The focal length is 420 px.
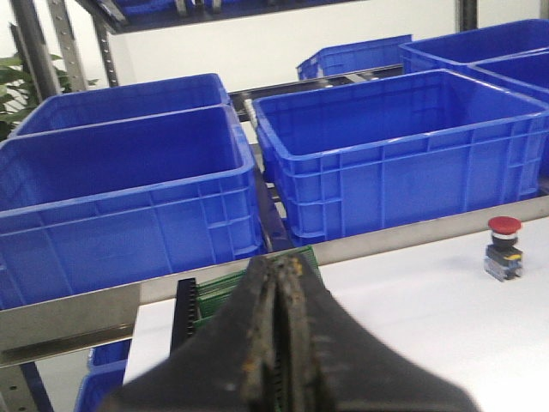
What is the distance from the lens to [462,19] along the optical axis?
2.325 meters

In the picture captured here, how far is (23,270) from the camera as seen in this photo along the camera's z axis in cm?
57.2

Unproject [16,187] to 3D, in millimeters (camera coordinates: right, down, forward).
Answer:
(-469, 1, 770)

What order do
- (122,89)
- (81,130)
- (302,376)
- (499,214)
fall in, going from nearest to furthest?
(302,376)
(499,214)
(81,130)
(122,89)

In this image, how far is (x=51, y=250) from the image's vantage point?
1.850 feet

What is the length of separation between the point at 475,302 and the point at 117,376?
811 mm

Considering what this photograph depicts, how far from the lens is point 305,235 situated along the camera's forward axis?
0.636m

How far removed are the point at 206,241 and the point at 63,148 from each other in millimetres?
394

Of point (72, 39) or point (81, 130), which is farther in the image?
point (72, 39)

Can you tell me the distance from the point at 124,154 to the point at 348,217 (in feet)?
1.527

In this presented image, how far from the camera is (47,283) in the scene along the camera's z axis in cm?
58.8

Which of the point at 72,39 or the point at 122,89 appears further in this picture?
the point at 72,39

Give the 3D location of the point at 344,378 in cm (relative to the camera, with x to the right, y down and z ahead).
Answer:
(1.0, 2.6, 5.8)

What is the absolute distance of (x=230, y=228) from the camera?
1.979 ft

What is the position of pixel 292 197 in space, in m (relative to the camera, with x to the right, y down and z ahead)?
(0.025, 0.016, 0.625)

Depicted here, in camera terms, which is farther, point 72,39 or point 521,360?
point 72,39

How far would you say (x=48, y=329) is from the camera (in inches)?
23.97

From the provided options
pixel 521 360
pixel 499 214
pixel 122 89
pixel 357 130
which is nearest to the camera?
pixel 521 360

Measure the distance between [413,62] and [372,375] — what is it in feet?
3.825

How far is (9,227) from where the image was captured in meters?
0.536

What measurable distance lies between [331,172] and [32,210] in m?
0.390

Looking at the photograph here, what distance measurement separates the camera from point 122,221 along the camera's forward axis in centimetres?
56.5

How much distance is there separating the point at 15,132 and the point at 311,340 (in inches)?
35.90
